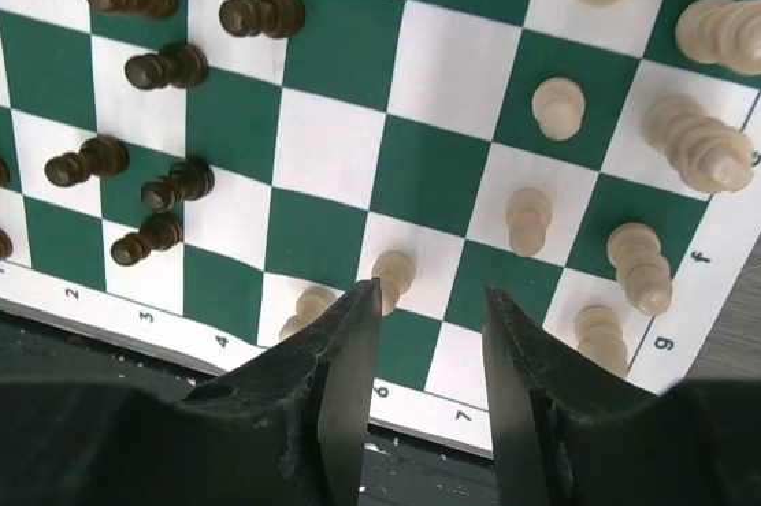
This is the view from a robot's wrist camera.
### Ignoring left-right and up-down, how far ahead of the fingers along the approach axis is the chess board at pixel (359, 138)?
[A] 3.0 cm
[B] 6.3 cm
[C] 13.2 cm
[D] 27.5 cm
[B]

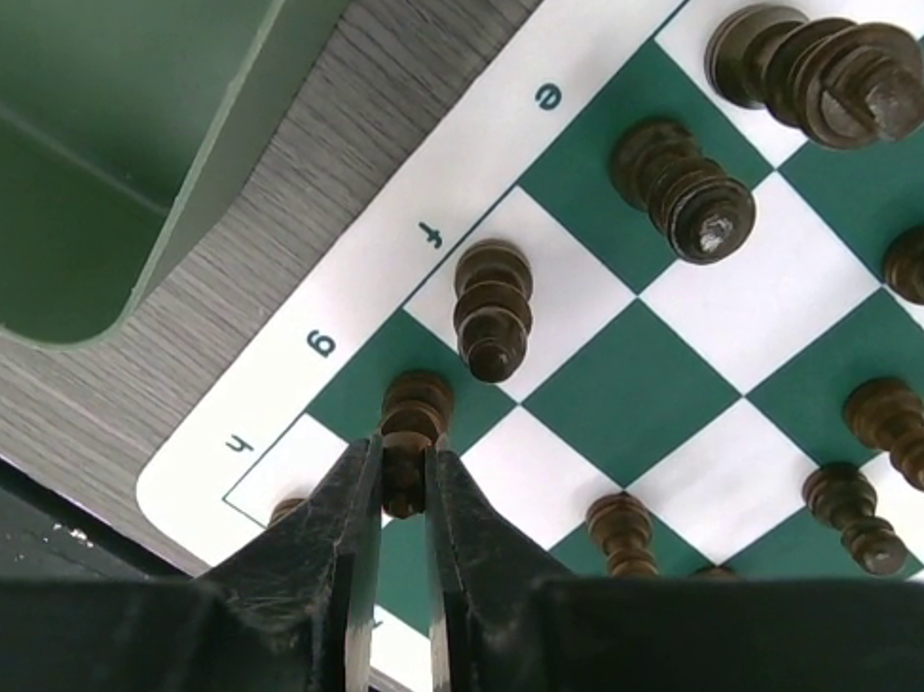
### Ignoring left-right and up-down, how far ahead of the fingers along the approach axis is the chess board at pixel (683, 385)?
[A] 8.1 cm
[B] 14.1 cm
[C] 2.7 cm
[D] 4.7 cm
[C]

